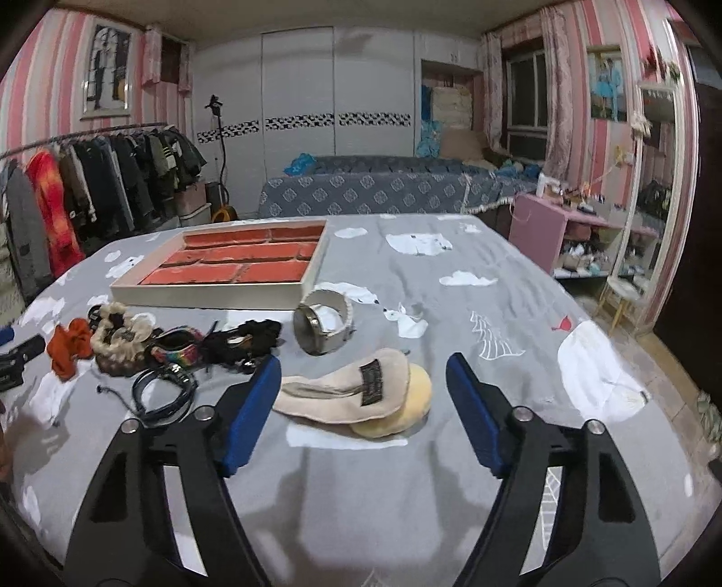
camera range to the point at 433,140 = 319 cm
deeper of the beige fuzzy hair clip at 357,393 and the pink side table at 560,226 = the pink side table
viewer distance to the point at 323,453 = 16 cm
